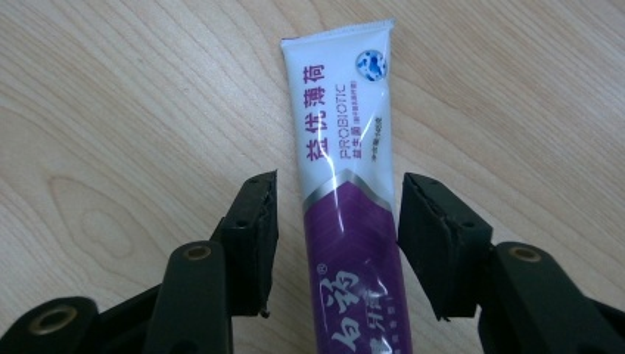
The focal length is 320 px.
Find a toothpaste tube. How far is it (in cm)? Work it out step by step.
Location: (342, 199)
Edge pixels: (301, 192), (392, 187)
Size in pixels = sqrt((392 - 301)^2 + (192 - 187)^2) = 91 px
Actual size ≈ 2.8 cm
Depth = focal length * actual size / size in pixels = 320 * 2.8 / 91 = 9.8 cm
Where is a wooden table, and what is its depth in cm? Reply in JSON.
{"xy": [111, 111], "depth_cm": 13.2}
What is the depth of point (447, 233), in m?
0.07
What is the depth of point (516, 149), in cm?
13.6
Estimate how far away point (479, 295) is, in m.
0.07
